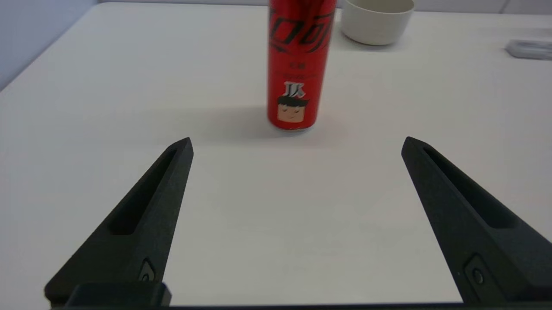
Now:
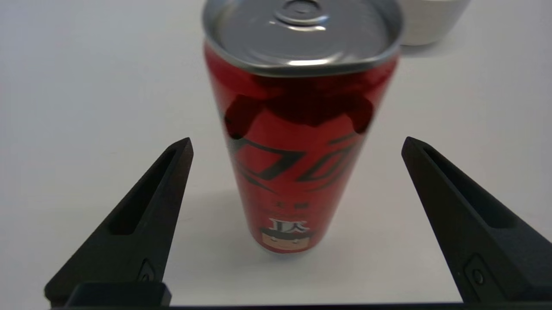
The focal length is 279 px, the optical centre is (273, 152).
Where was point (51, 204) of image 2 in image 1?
[140, 107]
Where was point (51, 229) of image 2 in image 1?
[142, 118]
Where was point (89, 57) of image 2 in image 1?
[157, 40]
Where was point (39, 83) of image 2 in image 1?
[125, 51]
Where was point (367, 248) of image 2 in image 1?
[339, 136]
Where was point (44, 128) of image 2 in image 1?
[131, 73]
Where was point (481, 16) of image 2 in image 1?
[423, 33]
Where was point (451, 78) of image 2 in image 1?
[399, 63]
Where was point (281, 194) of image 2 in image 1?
[293, 54]
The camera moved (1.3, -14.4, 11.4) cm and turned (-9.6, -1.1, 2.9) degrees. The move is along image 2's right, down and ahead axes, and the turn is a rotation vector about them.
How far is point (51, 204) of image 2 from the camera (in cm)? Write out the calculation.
In image 1: (140, 107)
Lens distortion: small
Corrected for the turn = (140, 107) rotated by (9.6, 1.1, -2.9) degrees = (138, 65)
Parallax in y = 65 - 204 = -139 px
Pixels from centre = 65 - 152 = -87 px
Depth = (focal length * move down - pixels from centre * move ahead) / parallax = (279 * (-14.4) - (-87) * 11.4) / (-139) = (-4017.6 - (-991.8)) / (-139) = -3025.8 / (-139) = 21.8 cm
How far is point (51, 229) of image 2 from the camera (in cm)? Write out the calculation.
In image 1: (142, 118)
Lens distortion: small
Corrected for the turn = (142, 118) rotated by (9.6, 1.1, -2.9) degrees = (141, 76)
Parallax in y = 76 - 229 = -153 px
Pixels from centre = 76 - 152 = -76 px
Depth = (focal length * move down - pixels from centre * move ahead) / parallax = (279 * (-14.4) - (-76) * 11.4) / (-153) = (-4017.6 - (-866.4)) / (-153) = -3151.2 / (-153) = 20.6 cm
